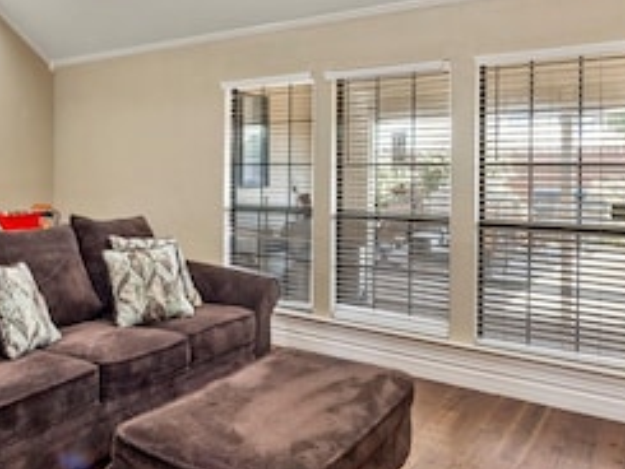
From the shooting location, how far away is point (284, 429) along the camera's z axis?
221 cm

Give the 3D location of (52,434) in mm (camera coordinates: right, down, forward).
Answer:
(-1024, 767, 2420)

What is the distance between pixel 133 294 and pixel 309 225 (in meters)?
1.73

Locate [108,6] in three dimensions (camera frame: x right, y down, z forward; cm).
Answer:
(-165, -184, 472)

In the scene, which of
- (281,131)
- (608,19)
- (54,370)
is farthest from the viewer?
(281,131)

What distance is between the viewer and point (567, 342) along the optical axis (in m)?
4.08

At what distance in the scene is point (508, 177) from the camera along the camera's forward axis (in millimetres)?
4102

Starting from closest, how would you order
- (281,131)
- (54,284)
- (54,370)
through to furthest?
(54,370)
(54,284)
(281,131)

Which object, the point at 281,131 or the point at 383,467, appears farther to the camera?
the point at 281,131

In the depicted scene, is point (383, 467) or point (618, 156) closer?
point (383, 467)

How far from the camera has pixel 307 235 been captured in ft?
15.7

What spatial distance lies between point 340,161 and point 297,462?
2843mm

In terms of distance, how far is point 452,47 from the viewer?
409 cm

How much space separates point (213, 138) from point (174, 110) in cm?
46

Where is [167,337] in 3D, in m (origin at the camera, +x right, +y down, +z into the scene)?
(-0.73, 0.49, 3.09)

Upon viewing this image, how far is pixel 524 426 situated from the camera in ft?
12.3

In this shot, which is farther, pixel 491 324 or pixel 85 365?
pixel 491 324

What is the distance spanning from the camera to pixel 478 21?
401cm

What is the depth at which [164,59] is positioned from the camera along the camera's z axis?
5.10 meters

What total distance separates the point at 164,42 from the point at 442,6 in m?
2.23

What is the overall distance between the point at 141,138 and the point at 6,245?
8.20ft

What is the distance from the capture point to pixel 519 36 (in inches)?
154

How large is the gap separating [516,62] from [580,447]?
6.71ft
